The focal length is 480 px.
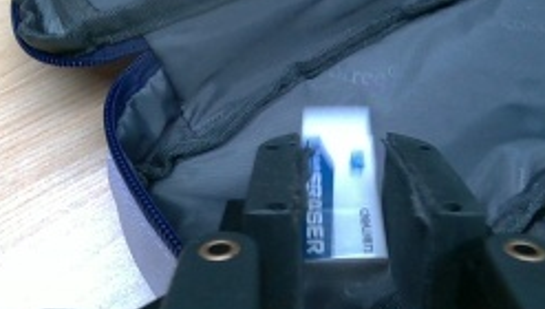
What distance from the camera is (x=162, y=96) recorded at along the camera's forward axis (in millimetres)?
161

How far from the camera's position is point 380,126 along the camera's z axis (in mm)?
172

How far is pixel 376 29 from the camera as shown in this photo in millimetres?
191

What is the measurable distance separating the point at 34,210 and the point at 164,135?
0.051 meters

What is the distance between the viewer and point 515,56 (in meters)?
0.187

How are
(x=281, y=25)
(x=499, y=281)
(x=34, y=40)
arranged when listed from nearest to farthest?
(x=499, y=281), (x=34, y=40), (x=281, y=25)

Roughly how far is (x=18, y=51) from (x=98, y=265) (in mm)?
101

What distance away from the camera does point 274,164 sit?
9.2 cm

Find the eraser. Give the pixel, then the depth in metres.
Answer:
(336, 204), 0.102 metres

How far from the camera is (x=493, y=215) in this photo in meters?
0.149

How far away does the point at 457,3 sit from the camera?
201 millimetres

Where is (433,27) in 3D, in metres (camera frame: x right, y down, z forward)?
(0.067, -0.053, 0.195)

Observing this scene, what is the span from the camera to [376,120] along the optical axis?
0.173m

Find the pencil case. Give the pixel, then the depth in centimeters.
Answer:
[535,49], 18.8 centimeters

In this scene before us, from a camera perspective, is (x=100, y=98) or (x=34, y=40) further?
(x=100, y=98)

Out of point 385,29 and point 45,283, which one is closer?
point 45,283

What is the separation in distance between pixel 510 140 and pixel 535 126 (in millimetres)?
12

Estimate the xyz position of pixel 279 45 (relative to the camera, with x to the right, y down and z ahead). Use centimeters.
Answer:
(0.3, -4.0, 17.7)

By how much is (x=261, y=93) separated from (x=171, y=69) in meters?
0.034
